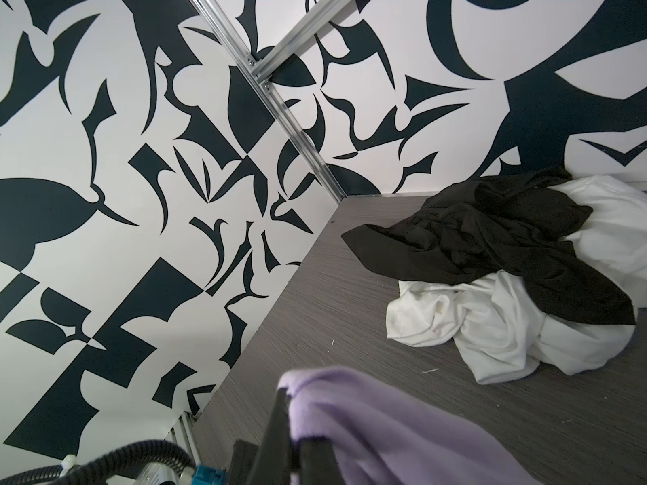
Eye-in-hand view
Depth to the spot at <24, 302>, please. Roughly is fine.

The depth is 46 cm.

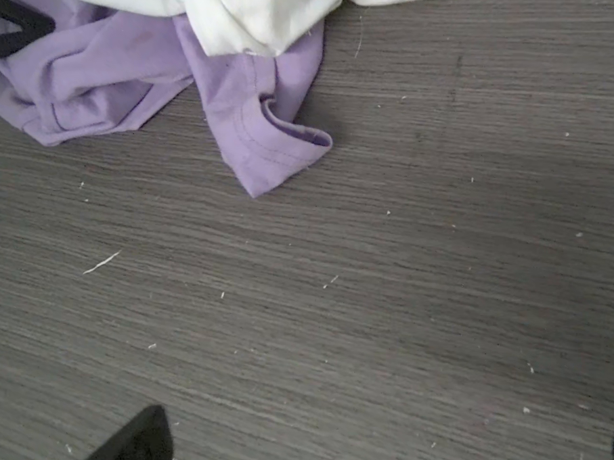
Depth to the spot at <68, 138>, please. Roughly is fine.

The depth is 34 cm.

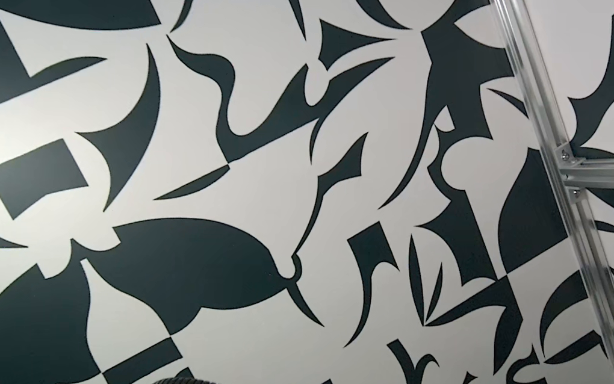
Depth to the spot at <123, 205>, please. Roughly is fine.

The depth is 58 cm.

